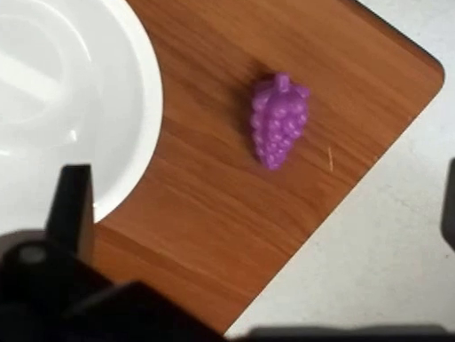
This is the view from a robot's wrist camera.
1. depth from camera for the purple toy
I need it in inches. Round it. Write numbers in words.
eighteen inches
